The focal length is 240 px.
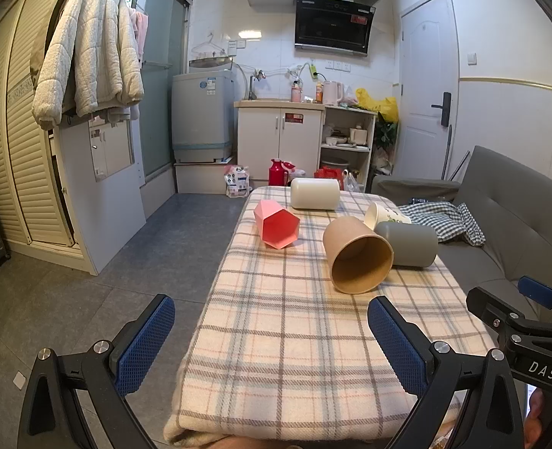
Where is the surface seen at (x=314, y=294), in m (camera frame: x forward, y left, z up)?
(0.297, -0.051, -0.092)

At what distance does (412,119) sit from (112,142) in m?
2.27

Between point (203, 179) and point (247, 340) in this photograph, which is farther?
point (203, 179)

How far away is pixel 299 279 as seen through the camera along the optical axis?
322 mm

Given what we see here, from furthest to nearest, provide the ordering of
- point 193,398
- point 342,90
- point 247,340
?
point 342,90
point 247,340
point 193,398

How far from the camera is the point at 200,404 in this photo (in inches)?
6.15

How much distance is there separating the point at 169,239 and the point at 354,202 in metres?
1.15

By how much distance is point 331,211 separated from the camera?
1.738ft

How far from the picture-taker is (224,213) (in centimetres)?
167.8

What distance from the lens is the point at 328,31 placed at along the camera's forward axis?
164.9 centimetres

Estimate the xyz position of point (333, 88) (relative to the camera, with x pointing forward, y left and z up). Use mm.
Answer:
(1797, -517, 1203)

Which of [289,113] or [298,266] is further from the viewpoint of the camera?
[289,113]

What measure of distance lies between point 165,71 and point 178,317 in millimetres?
1861

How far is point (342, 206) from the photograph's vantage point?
0.56 meters

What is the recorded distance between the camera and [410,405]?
0.15m

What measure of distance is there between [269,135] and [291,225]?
5.505ft

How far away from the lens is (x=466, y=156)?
102.2cm
